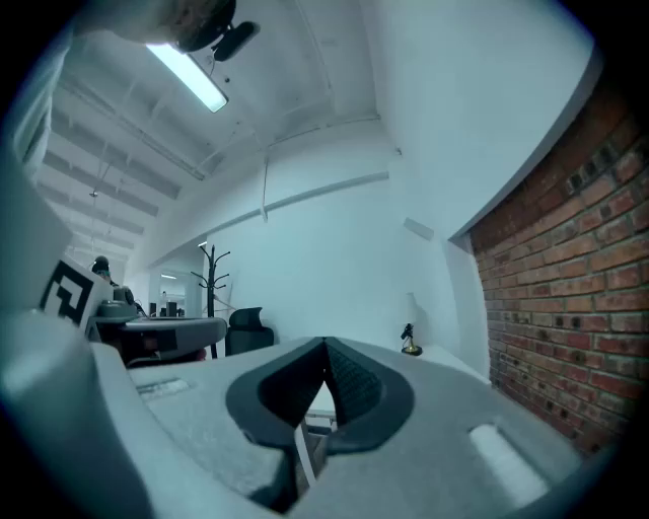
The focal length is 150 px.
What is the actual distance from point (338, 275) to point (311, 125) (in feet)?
6.579

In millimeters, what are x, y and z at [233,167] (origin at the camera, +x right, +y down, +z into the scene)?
(-1481, -1452, 2028)

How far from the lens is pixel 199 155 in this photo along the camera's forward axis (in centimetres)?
189.8

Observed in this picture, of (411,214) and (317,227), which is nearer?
(411,214)

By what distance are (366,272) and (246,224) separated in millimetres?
1419

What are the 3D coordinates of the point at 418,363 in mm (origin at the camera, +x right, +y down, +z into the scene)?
(51, 58, 67)

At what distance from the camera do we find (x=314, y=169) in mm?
1459

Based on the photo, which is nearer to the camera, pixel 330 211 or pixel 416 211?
pixel 416 211

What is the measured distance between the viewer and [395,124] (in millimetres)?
1081

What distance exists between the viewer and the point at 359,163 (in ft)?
4.341

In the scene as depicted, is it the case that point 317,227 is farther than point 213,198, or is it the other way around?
point 213,198

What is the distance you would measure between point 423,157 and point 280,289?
1.539 meters

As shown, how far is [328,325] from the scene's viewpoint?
110.7 centimetres

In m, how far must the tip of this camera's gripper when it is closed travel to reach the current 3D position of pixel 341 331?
1.087

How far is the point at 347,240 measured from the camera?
123.9 centimetres

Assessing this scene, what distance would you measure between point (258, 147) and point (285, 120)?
1.999 ft

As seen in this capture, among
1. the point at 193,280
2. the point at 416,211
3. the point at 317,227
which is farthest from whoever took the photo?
the point at 193,280

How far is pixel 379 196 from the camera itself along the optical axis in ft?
4.128

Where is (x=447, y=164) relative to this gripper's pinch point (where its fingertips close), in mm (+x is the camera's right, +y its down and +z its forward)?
(680, -572, 531)

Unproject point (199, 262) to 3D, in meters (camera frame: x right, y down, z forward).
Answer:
(-2.160, 0.065, 2.172)

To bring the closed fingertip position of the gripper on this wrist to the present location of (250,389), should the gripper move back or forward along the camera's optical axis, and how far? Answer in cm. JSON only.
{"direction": "back", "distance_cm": 6.0}

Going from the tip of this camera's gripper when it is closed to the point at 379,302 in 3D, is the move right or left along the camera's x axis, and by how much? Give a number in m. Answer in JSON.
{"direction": "right", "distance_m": 0.392}

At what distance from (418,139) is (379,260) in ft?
3.128

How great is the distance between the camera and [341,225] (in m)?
1.289

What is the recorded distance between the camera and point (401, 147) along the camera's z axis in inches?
45.98

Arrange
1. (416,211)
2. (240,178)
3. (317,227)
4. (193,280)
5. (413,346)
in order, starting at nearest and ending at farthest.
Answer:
(413,346), (416,211), (317,227), (240,178), (193,280)

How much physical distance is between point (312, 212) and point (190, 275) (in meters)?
2.503
